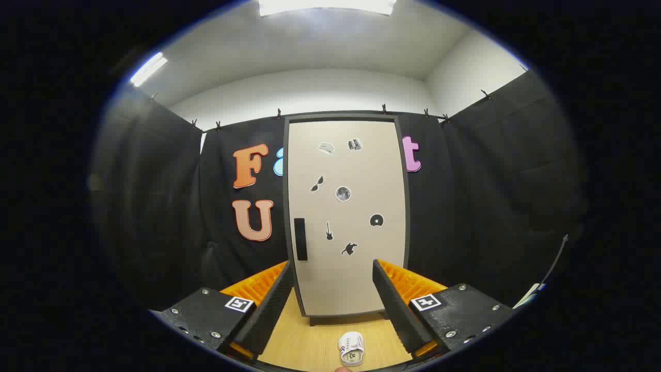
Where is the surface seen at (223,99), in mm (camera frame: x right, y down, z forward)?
(-1242, -1191, 1288)

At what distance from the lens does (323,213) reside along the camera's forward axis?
1.487 feet

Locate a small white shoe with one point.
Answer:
(351, 349)

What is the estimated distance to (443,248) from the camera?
1.032m

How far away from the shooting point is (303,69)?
4.693 ft

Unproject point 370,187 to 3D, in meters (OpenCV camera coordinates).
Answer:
(0.096, -0.017, 0.455)

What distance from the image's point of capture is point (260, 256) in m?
0.916

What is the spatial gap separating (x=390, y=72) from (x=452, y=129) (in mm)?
1354

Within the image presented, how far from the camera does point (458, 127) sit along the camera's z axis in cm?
89.7

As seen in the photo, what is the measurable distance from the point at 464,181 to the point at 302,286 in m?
1.170

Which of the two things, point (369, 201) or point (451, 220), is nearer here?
point (369, 201)

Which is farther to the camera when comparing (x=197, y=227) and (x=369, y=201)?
(x=197, y=227)

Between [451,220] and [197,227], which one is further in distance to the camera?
[451,220]

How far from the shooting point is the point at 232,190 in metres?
0.941

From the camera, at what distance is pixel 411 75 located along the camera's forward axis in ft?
5.035

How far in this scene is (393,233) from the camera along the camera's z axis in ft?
1.473

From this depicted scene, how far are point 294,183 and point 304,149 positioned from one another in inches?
4.41

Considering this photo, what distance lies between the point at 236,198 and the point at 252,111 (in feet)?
3.356
